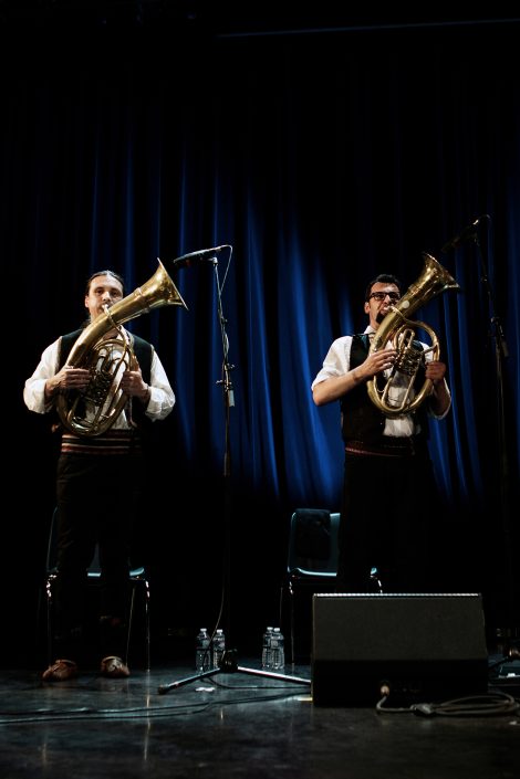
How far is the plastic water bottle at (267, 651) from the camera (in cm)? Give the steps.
Edges: (267, 627), (266, 669)
True size across the line of sight ≈ 22.7 cm
Size in the image = √((267 − 266)² + (669 − 627)²) = 42 px
Focal length ≈ 840 px
Distance = focal length × true size / size in the image = 840 × 22.7 / 42 = 454.0 cm
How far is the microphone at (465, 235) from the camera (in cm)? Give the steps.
Edges: (445, 253), (489, 214)
True size across the line of sight ≈ 29.7 cm
Size in the image = √((489 − 445)² + (253 − 214)²) = 59 px
Distance = focal length × true size / size in the image = 840 × 29.7 / 59 = 422.8 cm
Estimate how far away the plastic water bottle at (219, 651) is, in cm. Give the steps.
Edges: (218, 628), (218, 667)
True size across the line of sight ≈ 20.8 cm
Size in the image = 667 − 628 = 39 px
Distance = focal length × true size / size in the image = 840 × 20.8 / 39 = 448.0 cm
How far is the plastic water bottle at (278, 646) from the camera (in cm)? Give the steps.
Edges: (276, 627), (278, 670)
True size across the line of sight ≈ 23.1 cm
Size in the image = √((278 − 276)² + (670 − 627)²) = 43 px
Distance = focal length × true size / size in the image = 840 × 23.1 / 43 = 451.3 cm
